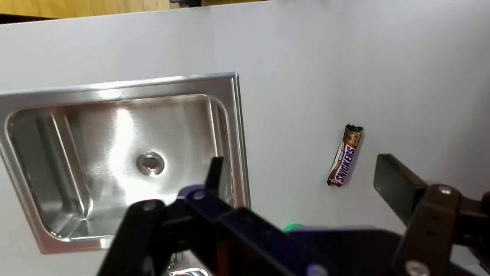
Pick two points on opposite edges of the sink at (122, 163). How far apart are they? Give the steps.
Real size ~ 48.1 cm
Edge pixels: (8, 175), (246, 152)
Size in the image = sqrt((246 - 8)**2 + (175 - 152)**2) = 239 px
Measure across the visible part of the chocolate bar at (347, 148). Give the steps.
Real size ~ 12.2 cm
Edge pixels: (335, 184), (355, 126)
Size in the image = sqrt((355 - 335)**2 + (184 - 126)**2) = 61 px
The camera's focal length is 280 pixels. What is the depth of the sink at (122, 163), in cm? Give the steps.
Distance from the camera = focal length * real size / size in the image = 280 * 48.1 / 239 = 56.4 cm
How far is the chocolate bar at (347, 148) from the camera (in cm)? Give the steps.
Distance from the camera = focal length * real size / size in the image = 280 * 12.2 / 61 = 56.0 cm
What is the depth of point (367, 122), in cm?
53.5
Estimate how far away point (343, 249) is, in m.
0.09
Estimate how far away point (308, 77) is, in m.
0.51
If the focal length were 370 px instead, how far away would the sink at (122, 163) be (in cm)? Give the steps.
Distance from the camera = focal length * real size / size in the image = 370 * 48.1 / 239 = 74.5 cm
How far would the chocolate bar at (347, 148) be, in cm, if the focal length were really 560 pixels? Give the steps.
Distance from the camera = focal length * real size / size in the image = 560 * 12.2 / 61 = 112.0 cm
